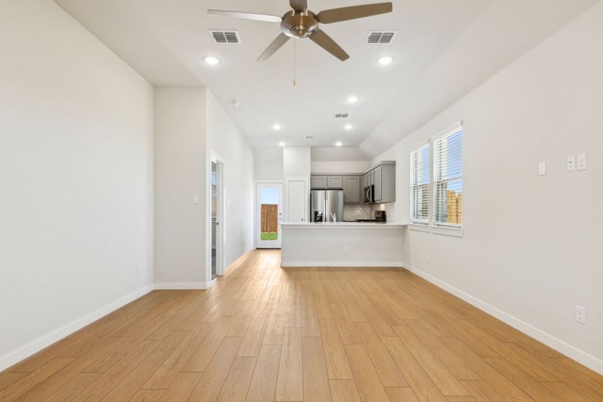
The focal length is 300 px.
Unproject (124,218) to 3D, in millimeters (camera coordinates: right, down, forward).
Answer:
(-2103, 215, 3474)

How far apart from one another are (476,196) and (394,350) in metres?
2.20

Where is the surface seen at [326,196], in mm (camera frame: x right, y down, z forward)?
(679, -116, 8285)

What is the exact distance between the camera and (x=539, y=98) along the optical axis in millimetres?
2613

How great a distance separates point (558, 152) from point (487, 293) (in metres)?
1.64

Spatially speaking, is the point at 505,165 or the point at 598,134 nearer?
the point at 598,134

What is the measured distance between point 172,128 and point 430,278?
14.8 ft

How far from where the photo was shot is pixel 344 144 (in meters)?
7.95

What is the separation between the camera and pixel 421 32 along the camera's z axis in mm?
2930

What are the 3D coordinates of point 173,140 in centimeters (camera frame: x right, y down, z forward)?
(-183, -85, 420)

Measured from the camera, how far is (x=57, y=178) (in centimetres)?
252

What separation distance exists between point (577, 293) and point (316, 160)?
272 inches

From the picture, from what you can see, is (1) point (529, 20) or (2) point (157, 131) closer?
(1) point (529, 20)

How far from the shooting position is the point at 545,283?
250 centimetres

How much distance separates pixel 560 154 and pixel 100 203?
424 cm

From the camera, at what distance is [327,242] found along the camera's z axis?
590cm

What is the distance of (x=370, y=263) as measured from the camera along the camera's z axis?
232 inches

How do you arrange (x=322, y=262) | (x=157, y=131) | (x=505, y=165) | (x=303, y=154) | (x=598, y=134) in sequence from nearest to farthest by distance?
(x=598, y=134) → (x=505, y=165) → (x=157, y=131) → (x=322, y=262) → (x=303, y=154)

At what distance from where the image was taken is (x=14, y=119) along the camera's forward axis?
7.02 ft

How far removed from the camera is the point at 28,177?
2239 mm

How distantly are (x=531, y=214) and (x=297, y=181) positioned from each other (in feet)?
19.7

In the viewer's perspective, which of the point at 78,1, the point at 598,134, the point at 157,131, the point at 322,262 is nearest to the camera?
the point at 598,134

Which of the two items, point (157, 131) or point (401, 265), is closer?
point (157, 131)
